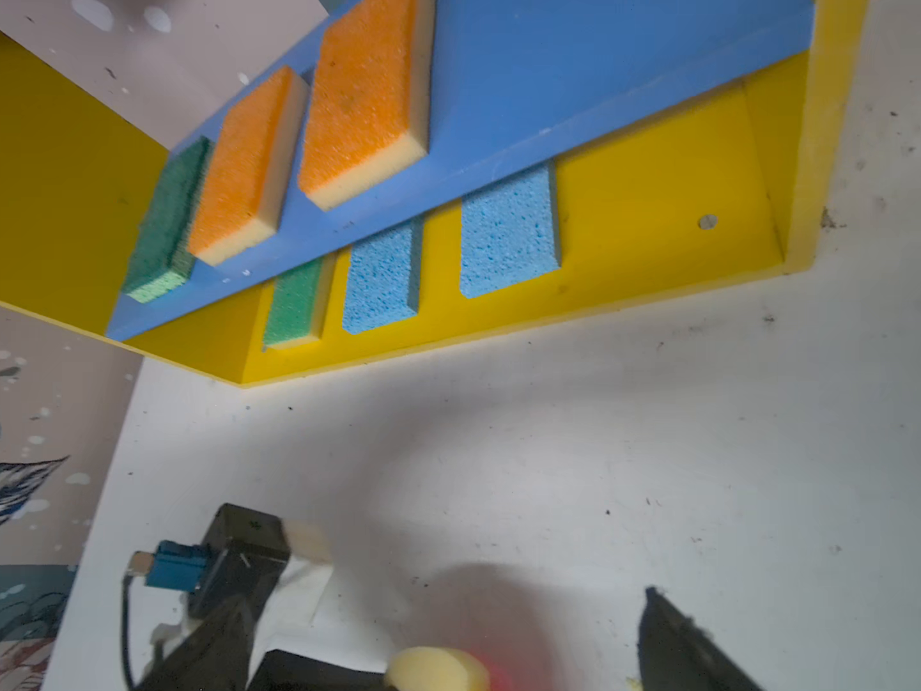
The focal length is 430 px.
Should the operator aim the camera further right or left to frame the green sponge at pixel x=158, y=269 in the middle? Left
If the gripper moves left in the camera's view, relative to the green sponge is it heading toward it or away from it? Toward it
